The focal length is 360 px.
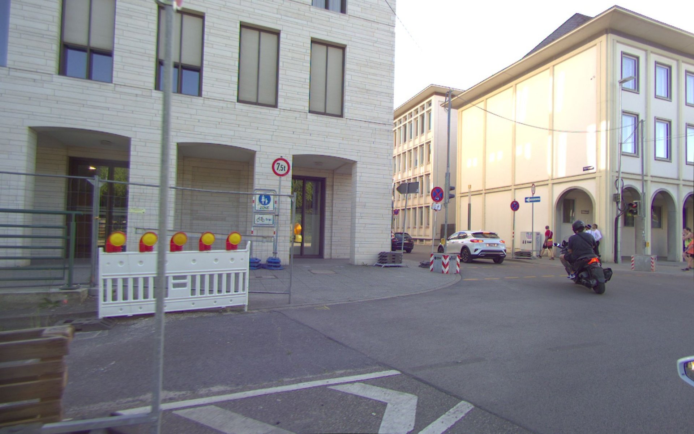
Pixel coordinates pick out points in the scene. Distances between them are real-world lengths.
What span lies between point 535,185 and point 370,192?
13415 millimetres

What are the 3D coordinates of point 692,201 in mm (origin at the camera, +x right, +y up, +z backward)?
(19842, 987, -20627)

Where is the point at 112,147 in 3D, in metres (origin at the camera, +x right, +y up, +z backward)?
(-8.48, 2.50, -12.75)

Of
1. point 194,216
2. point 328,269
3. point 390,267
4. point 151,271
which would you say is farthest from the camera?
point 194,216

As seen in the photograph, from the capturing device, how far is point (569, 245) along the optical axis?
8770 mm

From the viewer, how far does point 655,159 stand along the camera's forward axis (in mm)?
19160

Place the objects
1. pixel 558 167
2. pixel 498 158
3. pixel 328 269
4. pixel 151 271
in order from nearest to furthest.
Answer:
pixel 151 271
pixel 328 269
pixel 558 167
pixel 498 158

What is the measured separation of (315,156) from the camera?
13594mm

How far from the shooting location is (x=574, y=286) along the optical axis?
886 cm

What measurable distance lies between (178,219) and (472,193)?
20.8 m

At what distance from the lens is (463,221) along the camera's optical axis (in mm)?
27689

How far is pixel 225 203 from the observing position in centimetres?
1424

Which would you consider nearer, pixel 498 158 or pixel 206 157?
pixel 206 157

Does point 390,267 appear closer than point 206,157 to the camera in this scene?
Yes

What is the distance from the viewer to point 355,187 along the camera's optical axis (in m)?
13.0

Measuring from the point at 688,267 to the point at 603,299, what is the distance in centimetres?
1108

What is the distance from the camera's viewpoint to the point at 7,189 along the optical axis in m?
9.39

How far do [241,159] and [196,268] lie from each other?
30.7 ft

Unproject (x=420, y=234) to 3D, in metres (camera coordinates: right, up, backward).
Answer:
(7.45, -1.52, -37.15)

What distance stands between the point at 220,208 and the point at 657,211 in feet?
92.0

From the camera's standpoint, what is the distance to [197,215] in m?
13.8

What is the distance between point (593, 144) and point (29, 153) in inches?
903
